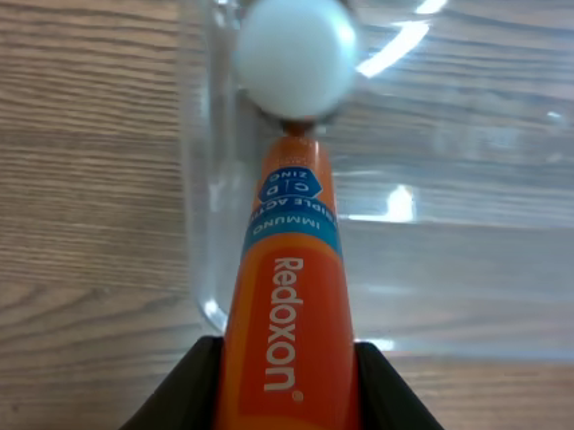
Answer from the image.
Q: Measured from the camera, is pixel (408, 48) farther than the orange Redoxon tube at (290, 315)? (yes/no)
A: yes
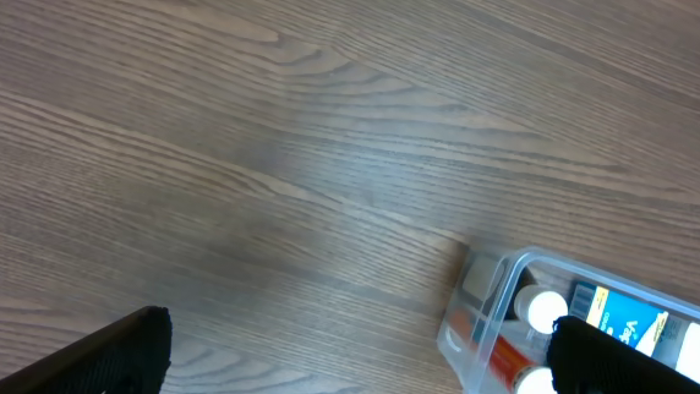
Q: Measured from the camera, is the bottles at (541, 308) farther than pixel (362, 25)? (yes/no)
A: no
